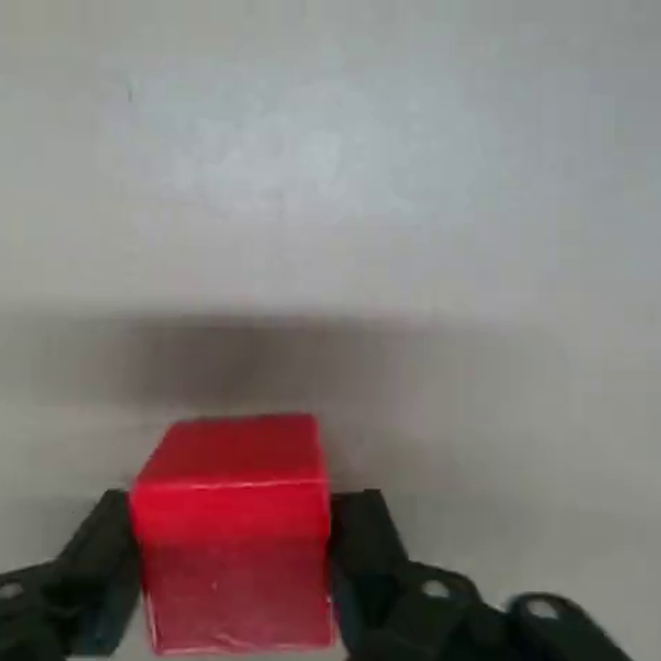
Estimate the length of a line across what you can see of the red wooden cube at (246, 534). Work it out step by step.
Real span ≈ 4.3 cm
Edges: (138, 541), (330, 529)
Span in the image = √((330 − 138)² + (541 − 529)²) = 192 px
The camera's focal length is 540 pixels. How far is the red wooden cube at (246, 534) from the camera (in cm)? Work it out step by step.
Distance from the camera = focal length × real span ÷ span in the image = 540 × 4.3 ÷ 192 = 12.1 cm
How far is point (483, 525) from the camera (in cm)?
17.9
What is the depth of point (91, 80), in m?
0.158
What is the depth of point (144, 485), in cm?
11.9
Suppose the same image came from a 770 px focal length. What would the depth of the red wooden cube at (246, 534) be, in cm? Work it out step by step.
Distance from the camera = focal length × real span ÷ span in the image = 770 × 4.3 ÷ 192 = 17.2 cm
